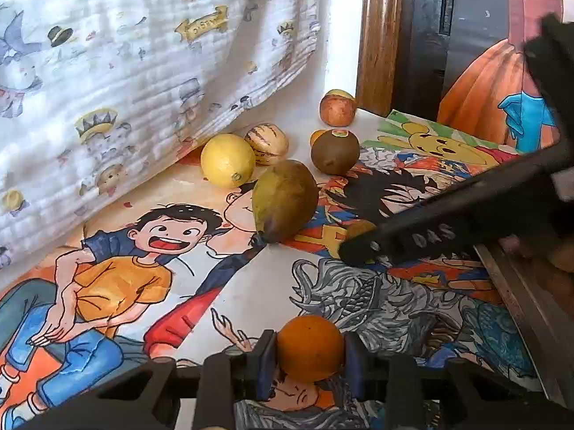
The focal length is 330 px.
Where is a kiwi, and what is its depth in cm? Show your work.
Position in the image: (337, 149)
Opposite edges: (311, 152), (359, 152)
Apparent span = 359 - 311 = 48 px
Physical span ~ 5.4 cm
Depth = focal length * physical span / apparent span = 330 * 5.4 / 48 = 37.1 cm
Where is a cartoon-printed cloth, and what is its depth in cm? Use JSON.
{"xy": [97, 67], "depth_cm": 15.7}
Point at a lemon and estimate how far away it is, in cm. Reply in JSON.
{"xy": [227, 155], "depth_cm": 29.2}
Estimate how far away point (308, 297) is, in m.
0.196
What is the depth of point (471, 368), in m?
0.084
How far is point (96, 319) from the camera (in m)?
0.168
